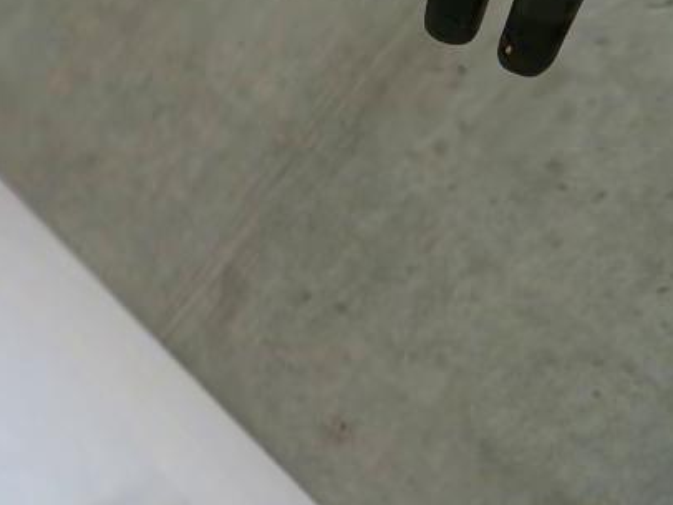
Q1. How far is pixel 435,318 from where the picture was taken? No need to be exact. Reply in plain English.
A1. Looks like 651 millimetres.

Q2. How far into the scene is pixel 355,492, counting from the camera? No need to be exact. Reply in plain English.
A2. I'd say 666 millimetres.

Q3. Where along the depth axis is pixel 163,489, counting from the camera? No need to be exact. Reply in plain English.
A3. I'd say 502 millimetres.

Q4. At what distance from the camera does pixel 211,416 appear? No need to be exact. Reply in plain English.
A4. 665 millimetres, roughly.

